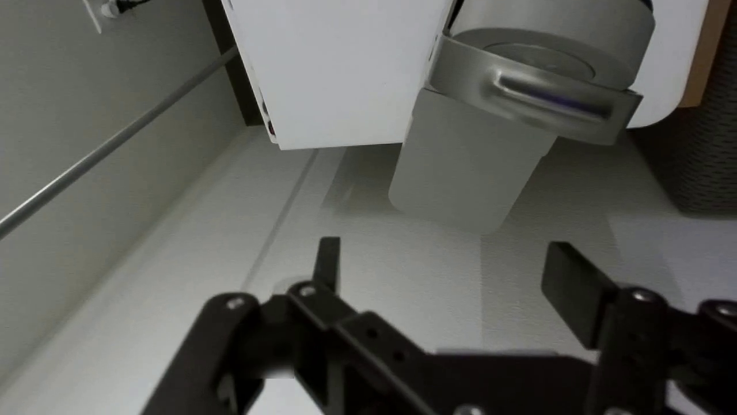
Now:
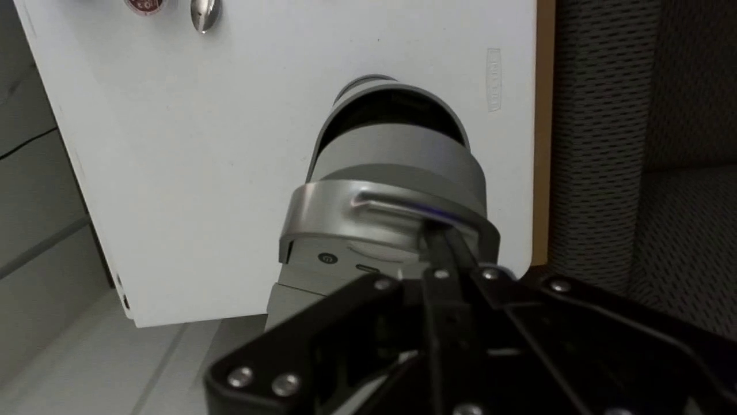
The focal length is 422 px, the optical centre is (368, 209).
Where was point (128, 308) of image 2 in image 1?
[272, 133]
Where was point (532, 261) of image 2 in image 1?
[681, 101]
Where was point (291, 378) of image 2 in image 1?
on the gripper
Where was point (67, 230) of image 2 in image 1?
[217, 63]
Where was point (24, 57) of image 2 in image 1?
out of view
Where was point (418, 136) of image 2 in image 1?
out of view
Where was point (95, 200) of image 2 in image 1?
[242, 30]
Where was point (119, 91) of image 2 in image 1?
out of view
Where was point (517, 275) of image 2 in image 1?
[659, 116]
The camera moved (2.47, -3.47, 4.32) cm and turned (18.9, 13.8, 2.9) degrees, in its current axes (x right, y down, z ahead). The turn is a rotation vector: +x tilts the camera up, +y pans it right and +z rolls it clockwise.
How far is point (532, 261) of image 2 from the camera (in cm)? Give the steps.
Same point in image 1: (681, 101)
Lens distortion: small
Without the rotation = (681, 101) rotated by (-18.9, -13.8, -2.9) degrees = (537, 237)
Shift in y = 237 - 261 = -24 px
Pixels from centre = 237 - 209 = 28 px
Depth = (focal length * move down - pixels from centre * move ahead) / shift = (422 * (-3.47) - 28 * 4.32) / (-24) = (-1464.34 - 120.96) / (-24) = -1585.3 / (-24) = 66.1 cm
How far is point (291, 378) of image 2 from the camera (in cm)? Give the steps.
Same point in image 1: it moves with the camera, so can't triangulate
Estimated depth ~ 8.7 cm
